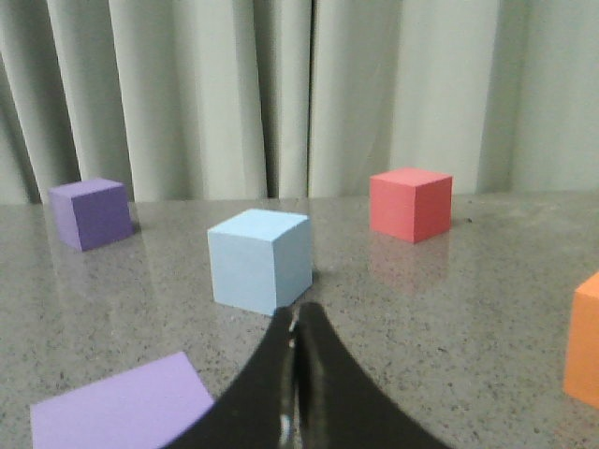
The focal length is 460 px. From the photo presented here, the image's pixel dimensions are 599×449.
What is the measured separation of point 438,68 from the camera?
1.967 ft

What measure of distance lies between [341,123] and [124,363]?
0.42 metres

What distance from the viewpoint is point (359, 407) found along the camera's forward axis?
0.07 m

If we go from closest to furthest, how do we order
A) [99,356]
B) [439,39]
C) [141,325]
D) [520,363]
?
[520,363] < [99,356] < [141,325] < [439,39]

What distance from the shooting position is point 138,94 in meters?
0.63

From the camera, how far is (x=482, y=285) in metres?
0.38

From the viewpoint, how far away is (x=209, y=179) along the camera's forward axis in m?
0.68

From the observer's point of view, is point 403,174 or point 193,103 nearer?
point 403,174

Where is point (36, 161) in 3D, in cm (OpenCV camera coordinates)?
(-38.0, -7.6, 67.8)

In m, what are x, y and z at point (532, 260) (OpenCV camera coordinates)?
(0.213, 0.042, 0.420)

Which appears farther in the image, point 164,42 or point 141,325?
point 164,42

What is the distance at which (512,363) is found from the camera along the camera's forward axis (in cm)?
28.3

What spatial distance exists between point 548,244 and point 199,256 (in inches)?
13.56

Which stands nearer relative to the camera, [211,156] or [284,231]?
[284,231]

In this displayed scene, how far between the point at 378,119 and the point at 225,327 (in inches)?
15.92

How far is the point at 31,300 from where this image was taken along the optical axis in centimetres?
39.3

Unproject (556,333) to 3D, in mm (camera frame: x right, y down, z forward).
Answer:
(173, 80, 310)

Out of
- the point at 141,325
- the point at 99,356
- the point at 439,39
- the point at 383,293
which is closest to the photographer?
the point at 99,356

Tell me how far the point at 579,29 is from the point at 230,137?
464 mm

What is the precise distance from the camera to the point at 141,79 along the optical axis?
2.065 feet

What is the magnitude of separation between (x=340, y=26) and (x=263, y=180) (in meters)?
0.23

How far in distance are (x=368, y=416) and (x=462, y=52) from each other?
1.957ft

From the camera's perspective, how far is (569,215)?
53.1 centimetres
